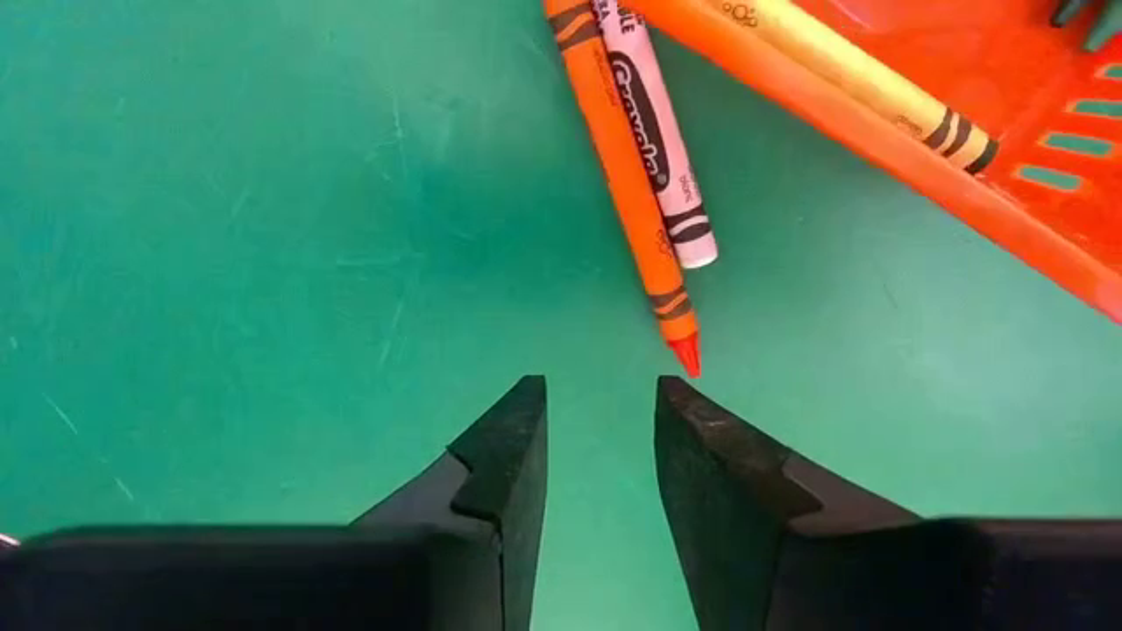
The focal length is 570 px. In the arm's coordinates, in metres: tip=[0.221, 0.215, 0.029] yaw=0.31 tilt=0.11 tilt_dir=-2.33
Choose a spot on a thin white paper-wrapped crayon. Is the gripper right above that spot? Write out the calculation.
Thin white paper-wrapped crayon: at (633, 58)
Going straight down, the gripper lands at: (614, 334)
Offset right in the picture: about 0.001 m
Offset up in the picture: about 0.062 m
Picture right, in the arm's axes = (cos(yaw), sin(yaw)) = (cos(0.31), sin(0.31)) = (0.952, 0.305)
Picture up, in the arm's axes = (-sin(yaw), cos(yaw)) = (-0.305, 0.952)
Move = offset right * picture right + offset up * picture up = 0.001 * (0.952, 0.305) + 0.062 * (-0.305, 0.952) = (-0.018, 0.059) m
Goal = tip + move = (0.221, 0.215) + (-0.018, 0.059) = (0.203, 0.274) m
Length of the move = sqrt((-0.018)^2 + 0.059^2) = 0.062 m
Lined up (within 0.02 m)? 0.062 >= 0.02, so no
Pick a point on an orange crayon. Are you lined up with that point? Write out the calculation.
Orange crayon: at (684, 342)
Going straight down, the gripper lands at: (614, 334)
Offset right in the picture: about 0.017 m
Offset up in the picture: about 0.000 m
Picture right, in the arm's axes = (cos(yaw), sin(yaw)) = (cos(0.31), sin(0.31)) = (0.952, 0.305)
Picture up, in the arm's axes = (-sin(yaw), cos(yaw)) = (-0.305, 0.952)
Move = offset right * picture right + offset up * picture up = 0.017 * (0.952, 0.305) + 0.000 * (-0.305, 0.952) = (0.016, 0.005) m
Goal = tip + move = (0.221, 0.215) + (0.016, 0.005) = (0.237, 0.220) m
Length of the move = sqrt(0.016^2 + 0.005^2) = 0.017 m
Lined up (within 0.02 m)? 0.017 < 0.02, so yes
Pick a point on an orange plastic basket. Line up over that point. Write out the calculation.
Orange plastic basket: at (1007, 67)
Going straight down, the gripper lands at: (614, 334)
Offset right in the picture: about 0.073 m
Offset up in the picture: about 0.061 m
Picture right, in the arm's axes = (cos(yaw), sin(yaw)) = (cos(0.31), sin(0.31)) = (0.952, 0.305)
Picture up, in the arm's axes = (-sin(yaw), cos(yaw)) = (-0.305, 0.952)
Move = offset right * picture right + offset up * picture up = 0.073 * (0.952, 0.305) + 0.061 * (-0.305, 0.952) = (0.051, 0.080) m
Goal = tip + move = (0.221, 0.215) + (0.051, 0.080) = (0.272, 0.295) m
Length of the move = sqrt(0.051^2 + 0.080^2) = 0.095 m
Lined up to begin with (within 0.02 m)? 0.095 >= 0.02, so no
